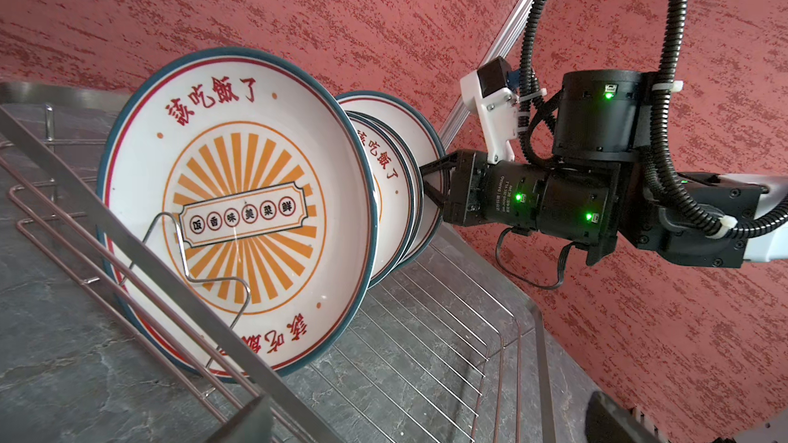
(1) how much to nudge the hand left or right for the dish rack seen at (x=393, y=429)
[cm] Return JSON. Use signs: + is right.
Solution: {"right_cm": -3.1}
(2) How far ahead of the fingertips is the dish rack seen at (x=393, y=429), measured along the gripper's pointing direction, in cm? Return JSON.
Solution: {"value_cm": 12.4}
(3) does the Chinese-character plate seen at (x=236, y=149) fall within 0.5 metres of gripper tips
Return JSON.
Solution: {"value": true}
